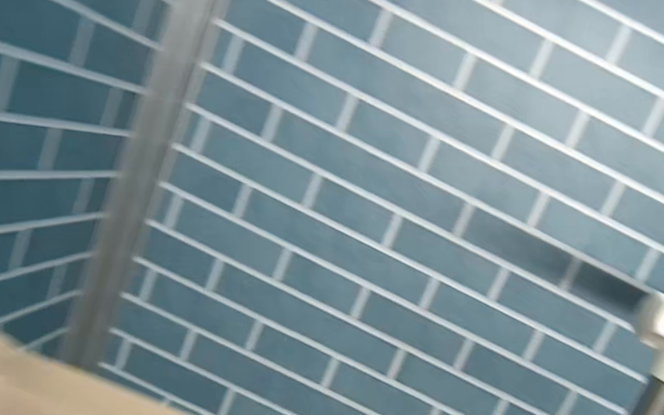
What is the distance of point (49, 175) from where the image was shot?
48.7 cm

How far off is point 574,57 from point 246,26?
32.2cm

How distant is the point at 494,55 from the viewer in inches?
20.04

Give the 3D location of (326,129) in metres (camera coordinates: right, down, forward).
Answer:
(-0.002, -0.070, 0.544)

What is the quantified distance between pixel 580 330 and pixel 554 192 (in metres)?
0.139

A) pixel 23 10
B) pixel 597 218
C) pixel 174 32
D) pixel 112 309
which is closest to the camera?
pixel 23 10

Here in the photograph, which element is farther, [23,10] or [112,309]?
[112,309]

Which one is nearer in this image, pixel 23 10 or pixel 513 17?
pixel 23 10

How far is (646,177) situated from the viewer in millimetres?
490

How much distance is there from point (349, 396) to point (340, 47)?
1.115ft

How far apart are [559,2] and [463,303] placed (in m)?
0.290

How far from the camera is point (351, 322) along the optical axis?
1.810ft

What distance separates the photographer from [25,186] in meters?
0.465

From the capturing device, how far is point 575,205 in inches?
19.87

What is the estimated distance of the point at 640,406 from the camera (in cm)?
30.4

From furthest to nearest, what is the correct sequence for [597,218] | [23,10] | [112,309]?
1. [112,309]
2. [597,218]
3. [23,10]

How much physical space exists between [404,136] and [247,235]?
0.619 feet

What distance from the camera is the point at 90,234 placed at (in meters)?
0.570

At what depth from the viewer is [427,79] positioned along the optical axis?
52.2cm

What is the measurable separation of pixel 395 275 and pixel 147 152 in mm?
275

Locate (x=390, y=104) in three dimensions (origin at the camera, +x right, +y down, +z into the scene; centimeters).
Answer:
(6.2, -9.2, 53.0)

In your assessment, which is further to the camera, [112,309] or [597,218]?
[112,309]

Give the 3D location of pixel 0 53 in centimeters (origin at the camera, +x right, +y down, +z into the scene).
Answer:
(-21.9, -9.5, 40.0)
